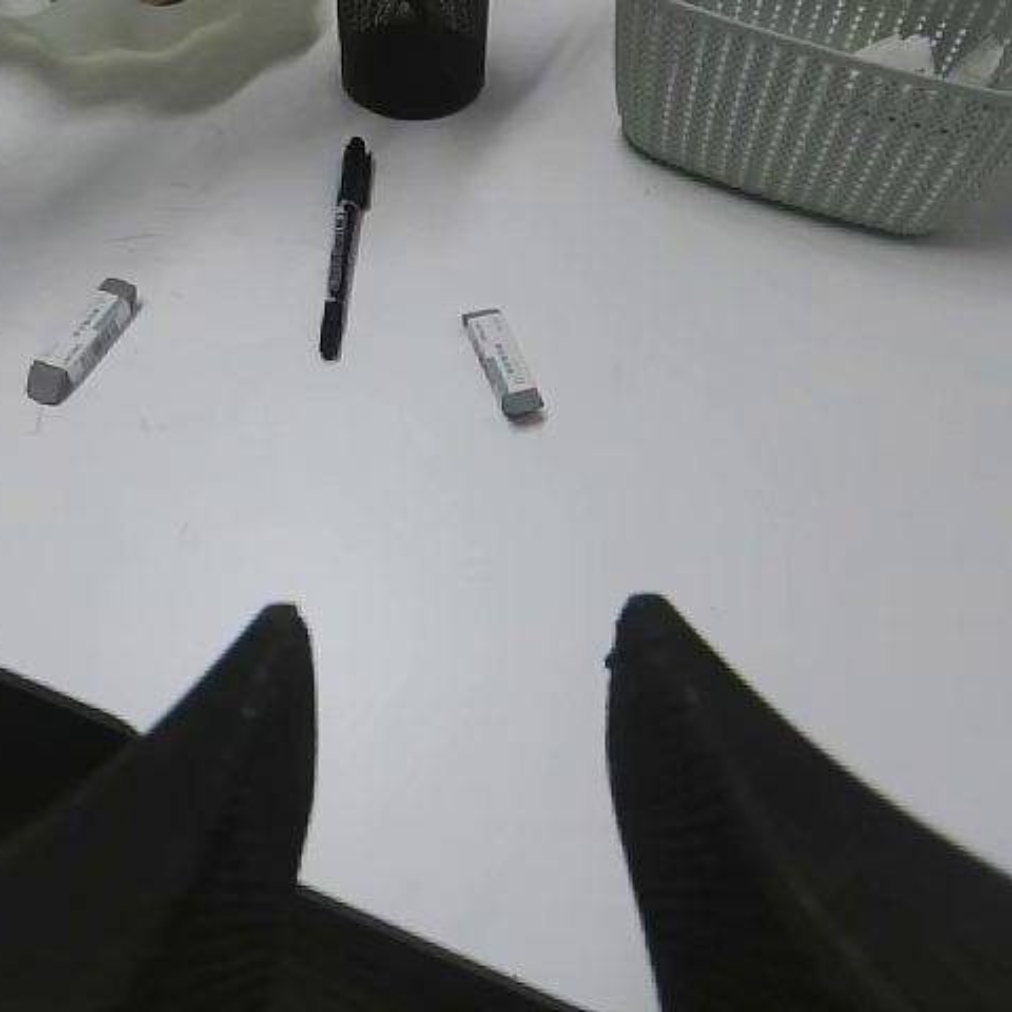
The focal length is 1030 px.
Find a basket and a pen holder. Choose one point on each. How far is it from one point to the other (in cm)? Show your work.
Basket: pixel (753, 95), depth ≈ 44.2 cm
Pen holder: pixel (412, 51), depth ≈ 48.4 cm
Offset in the image plane ≈ 15.2 cm
Depth offset = 48.4 − 44.2 = 4.2 cm
Total distance = √(offset in the image plane² + depth offset²) = √(15.2² + 4.2²) = 15.8 cm
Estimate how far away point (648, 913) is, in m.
0.106
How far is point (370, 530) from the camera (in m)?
0.376
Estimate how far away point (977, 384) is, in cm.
43.2
